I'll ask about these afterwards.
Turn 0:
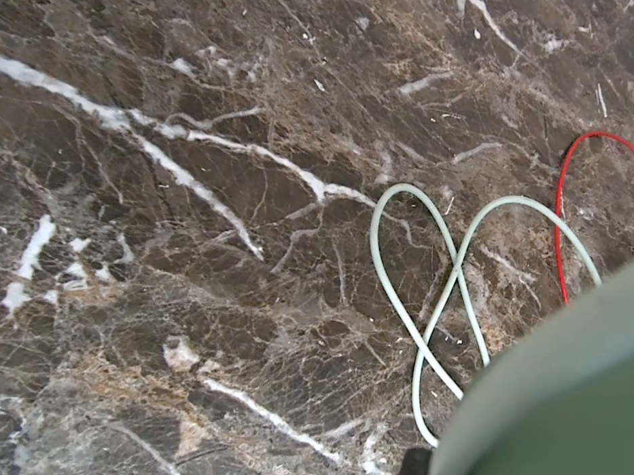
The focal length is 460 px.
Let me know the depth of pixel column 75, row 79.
251 mm
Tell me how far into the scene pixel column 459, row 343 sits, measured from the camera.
273 mm
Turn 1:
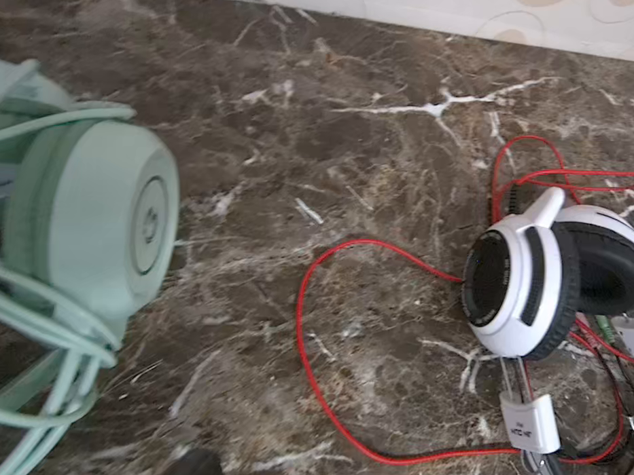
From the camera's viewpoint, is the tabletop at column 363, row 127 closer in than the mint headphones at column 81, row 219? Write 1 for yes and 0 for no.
0
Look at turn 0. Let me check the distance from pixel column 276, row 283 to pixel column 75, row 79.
129 mm
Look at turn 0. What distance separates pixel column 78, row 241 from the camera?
244 mm
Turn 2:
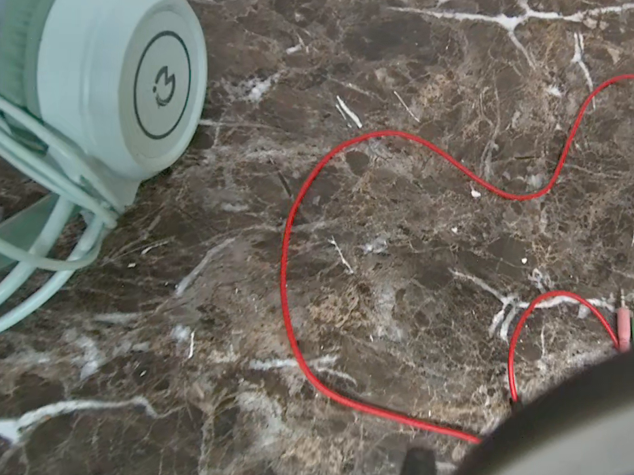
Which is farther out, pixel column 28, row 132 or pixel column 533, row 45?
pixel column 533, row 45
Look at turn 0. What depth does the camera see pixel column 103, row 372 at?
241 mm
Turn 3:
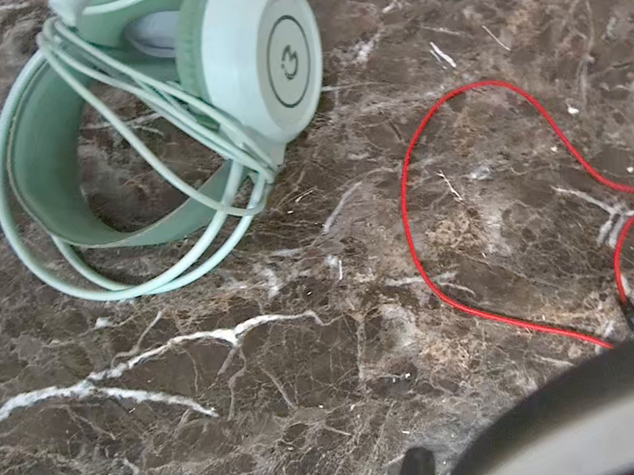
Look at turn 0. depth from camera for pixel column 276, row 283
257 mm
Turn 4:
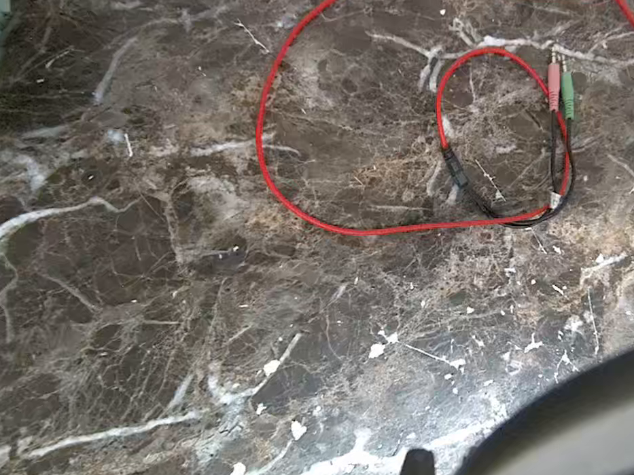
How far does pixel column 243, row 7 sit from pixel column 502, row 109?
181 mm
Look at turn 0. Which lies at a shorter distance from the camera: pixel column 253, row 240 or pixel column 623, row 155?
pixel column 253, row 240
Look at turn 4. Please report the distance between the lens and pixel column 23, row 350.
296 mm
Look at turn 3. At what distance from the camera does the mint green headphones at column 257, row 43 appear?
263 mm
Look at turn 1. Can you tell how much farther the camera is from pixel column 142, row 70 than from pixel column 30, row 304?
130 mm
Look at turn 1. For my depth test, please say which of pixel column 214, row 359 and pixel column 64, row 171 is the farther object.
pixel column 214, row 359
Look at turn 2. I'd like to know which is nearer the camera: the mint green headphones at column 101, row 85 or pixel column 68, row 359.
the mint green headphones at column 101, row 85
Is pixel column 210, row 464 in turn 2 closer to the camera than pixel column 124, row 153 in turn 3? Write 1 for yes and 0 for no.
1
